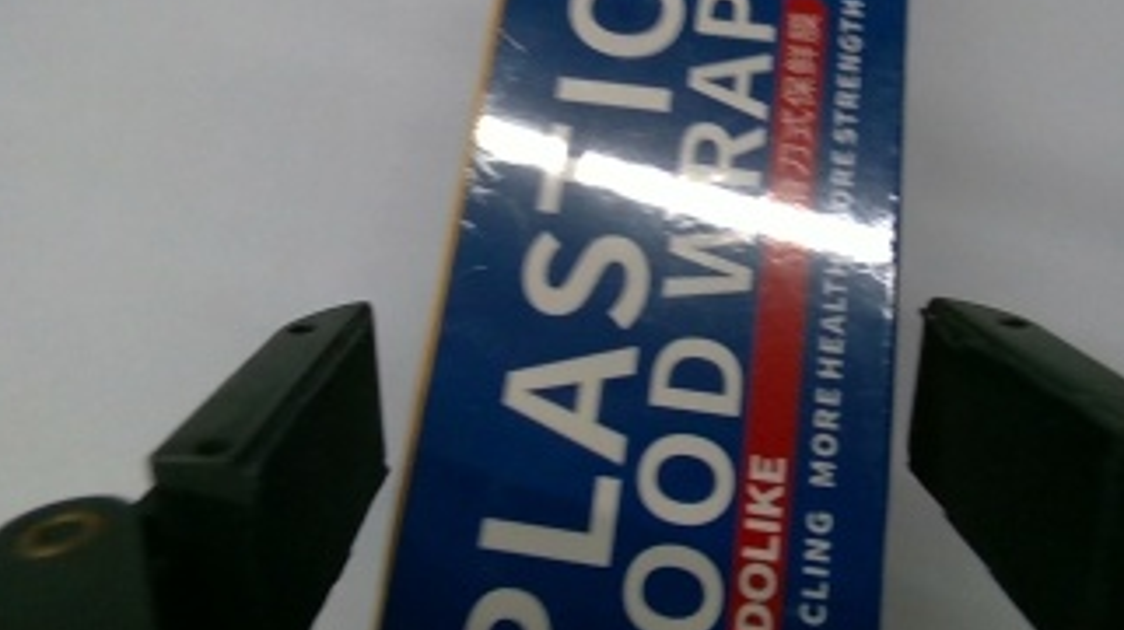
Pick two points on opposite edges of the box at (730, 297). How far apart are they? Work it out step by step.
Actual size ~ 4.9 cm
Opposite edges: (450, 282), (894, 306)
Size in pixels = sqrt((894 - 450)**2 + (306 - 282)**2) = 445 px
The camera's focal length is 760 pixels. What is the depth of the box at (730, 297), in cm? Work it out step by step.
Distance from the camera = focal length * actual size / size in pixels = 760 * 4.9 / 445 = 8.4 cm
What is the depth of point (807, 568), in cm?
7.6
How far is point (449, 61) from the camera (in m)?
0.156
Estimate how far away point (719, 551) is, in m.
0.076
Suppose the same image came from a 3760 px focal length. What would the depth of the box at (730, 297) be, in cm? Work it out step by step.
Distance from the camera = focal length * actual size / size in pixels = 3760 * 4.9 / 445 = 41.4 cm
